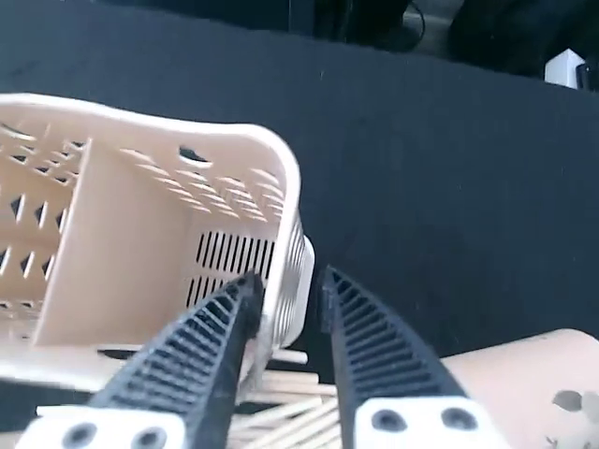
Find the depth of point (476, 204). (in mm) Format: JSON
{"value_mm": 294}
dist point (404, 238) to point (302, 406) in mm? Format: JSON
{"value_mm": 124}
What's the depth to point (404, 238) in mm? Format: JSON
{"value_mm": 286}
Distance of point (462, 91) from camera < 500 mm? Format: JSON
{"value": true}
depth of point (302, 406)
(in mm) Format: JSON
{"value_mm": 235}
Find the real distance, not the image one, between point (473, 321) and point (462, 91). (in mm) Format: JSON
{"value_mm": 182}
